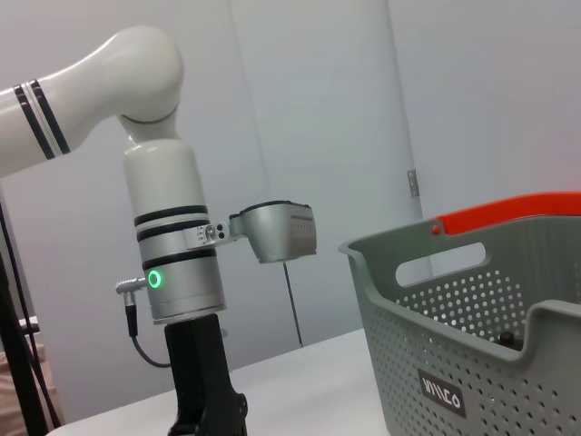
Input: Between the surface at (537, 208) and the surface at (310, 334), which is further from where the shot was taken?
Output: the surface at (310, 334)
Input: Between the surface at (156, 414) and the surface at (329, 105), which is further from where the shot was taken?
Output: the surface at (329, 105)
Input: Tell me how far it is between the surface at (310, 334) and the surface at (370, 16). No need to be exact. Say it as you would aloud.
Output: fifty-five centimetres
